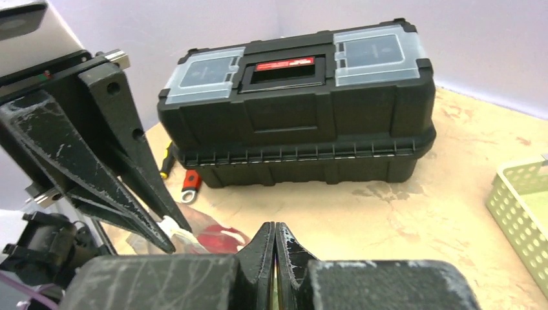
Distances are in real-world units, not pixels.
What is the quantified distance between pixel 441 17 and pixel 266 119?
426 mm

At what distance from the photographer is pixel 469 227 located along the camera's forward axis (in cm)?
41.7

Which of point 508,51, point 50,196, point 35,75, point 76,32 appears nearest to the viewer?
point 35,75

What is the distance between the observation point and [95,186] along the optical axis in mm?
162

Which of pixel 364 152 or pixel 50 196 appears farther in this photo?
pixel 364 152

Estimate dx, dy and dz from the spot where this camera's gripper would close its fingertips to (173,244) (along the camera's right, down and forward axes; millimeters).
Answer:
(-70, 23, 46)

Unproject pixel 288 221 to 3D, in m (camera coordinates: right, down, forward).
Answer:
(0.017, 0.109, 0.486)

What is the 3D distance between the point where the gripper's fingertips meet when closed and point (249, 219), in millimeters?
368

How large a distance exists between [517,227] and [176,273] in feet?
1.56

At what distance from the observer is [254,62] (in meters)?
0.45

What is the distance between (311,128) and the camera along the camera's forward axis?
0.40m

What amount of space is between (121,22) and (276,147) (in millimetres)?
474

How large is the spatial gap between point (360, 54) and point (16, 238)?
53.7 centimetres

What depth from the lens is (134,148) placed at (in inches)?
6.99

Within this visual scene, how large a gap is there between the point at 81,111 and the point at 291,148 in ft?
0.98

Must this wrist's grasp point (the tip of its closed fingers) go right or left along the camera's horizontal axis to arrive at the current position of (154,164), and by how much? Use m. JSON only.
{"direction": "left", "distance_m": 0.081}

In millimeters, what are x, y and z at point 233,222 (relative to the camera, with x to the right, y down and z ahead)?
(-82, 116, 507)

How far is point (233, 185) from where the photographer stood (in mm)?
558

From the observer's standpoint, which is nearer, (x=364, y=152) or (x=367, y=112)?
(x=367, y=112)

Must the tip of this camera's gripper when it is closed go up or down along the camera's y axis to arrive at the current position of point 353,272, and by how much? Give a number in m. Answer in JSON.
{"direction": "up", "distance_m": 0.023}

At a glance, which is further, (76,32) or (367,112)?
(76,32)

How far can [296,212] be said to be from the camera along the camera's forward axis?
0.49 metres

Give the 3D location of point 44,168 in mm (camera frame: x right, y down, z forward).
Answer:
(-136, 6, 161)

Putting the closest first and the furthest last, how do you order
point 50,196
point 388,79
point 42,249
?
point 50,196 < point 388,79 < point 42,249

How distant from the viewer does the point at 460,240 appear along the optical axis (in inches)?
16.08

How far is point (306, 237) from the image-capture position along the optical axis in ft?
1.51

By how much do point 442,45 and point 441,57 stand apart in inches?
1.08
